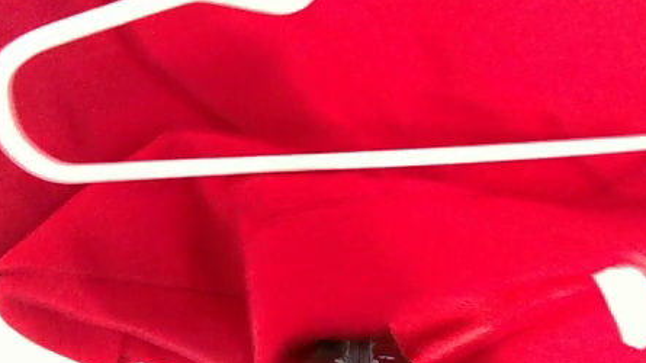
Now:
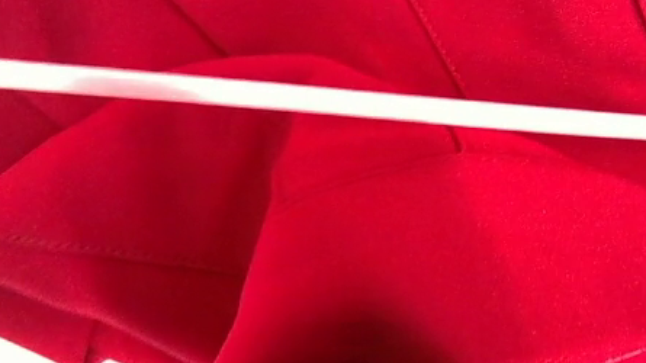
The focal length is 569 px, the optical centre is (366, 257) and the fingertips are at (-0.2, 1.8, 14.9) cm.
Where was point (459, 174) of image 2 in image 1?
[382, 200]
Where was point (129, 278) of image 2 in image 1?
[143, 293]
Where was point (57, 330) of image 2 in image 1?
[94, 343]
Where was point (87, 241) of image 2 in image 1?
[110, 272]
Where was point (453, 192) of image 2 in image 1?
[381, 212]
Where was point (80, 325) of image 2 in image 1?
[112, 338]
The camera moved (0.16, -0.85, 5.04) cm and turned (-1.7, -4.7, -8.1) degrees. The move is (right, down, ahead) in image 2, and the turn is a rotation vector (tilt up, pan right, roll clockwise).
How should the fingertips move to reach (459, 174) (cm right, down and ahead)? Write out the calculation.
Same point in image 1: (382, 200)
Lens distortion: small
With the camera's turn undone = (382, 200) rotated by (1.7, 4.7, 8.1) degrees = (438, 189)
Parallax in x = 438 - 459 = -21 px
Pixels from centre = 438 - 366 = 72 px
Depth = (focal length * move right - pixels from centre * move ahead) / parallax = (569 * 0.16 - 72 * 5.04) / (-21) = (91.04 - 362.88) / (-21) = -271.84 / (-21) = 12.9 cm
Right of the camera = (x - centre x) * depth / focal length = (459 - 366) * 12.9 / 569 = 2.1 cm
Down from the camera = (y - centre y) * depth / focal length = (174 - 257) * 12.9 / 569 = -1.9 cm
From the fingertips = (right, down, depth) - fingertips = (2.1, -1.9, 12.9) - (-0.2, 1.8, 14.9) = (2.3, -3.7, -2.0) cm
Between the fingers? no
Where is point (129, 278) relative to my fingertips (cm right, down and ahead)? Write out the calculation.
Same point in image 1: (143, 293)
Lens distortion: small
With the camera's turn undone = (143, 293) rotated by (1.7, 4.7, 8.1) degrees = (194, 248)
Parallax in x = 194 - 129 = 65 px
Pixels from centre = 194 - 366 = -172 px
Depth = (focal length * move right - pixels from centre * move ahead) / parallax = (569 * 0.16 - (-172) * 5.04) / 65 = (91.04 - (-866.88)) / 65 = 957.92 / 65 = 14.7 cm
Right of the camera = (x - centre x) * depth / focal length = (129 - 366) * 14.7 / 569 = -6.1 cm
Down from the camera = (y - centre y) * depth / focal length = (278 - 257) * 14.7 / 569 = 0.5 cm
From the fingertips = (right, down, depth) - fingertips = (-6.1, 0.5, 14.7) - (-0.2, 1.8, 14.9) = (-5.9, -1.3, -0.2) cm
Between the fingers? no
